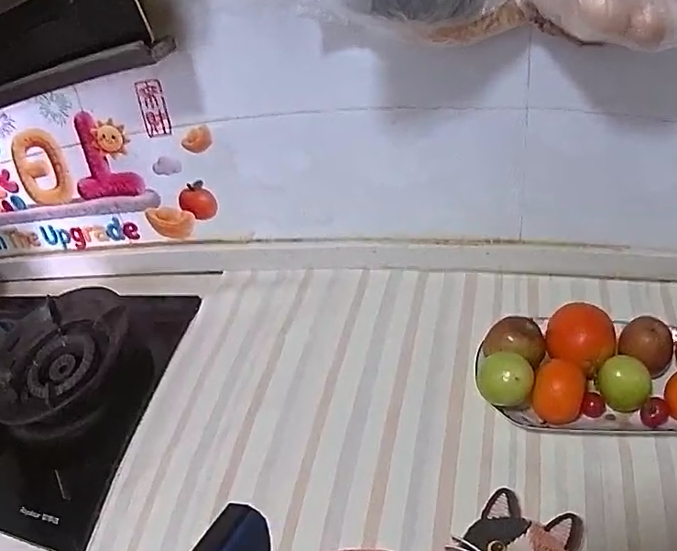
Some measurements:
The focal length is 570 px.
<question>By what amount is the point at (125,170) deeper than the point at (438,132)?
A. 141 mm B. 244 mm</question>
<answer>A</answer>
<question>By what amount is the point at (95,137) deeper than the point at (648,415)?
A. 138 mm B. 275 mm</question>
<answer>B</answer>
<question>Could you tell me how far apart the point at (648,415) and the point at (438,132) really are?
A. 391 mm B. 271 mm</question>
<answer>A</answer>
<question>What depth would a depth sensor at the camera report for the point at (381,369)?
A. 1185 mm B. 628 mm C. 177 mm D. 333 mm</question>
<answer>B</answer>
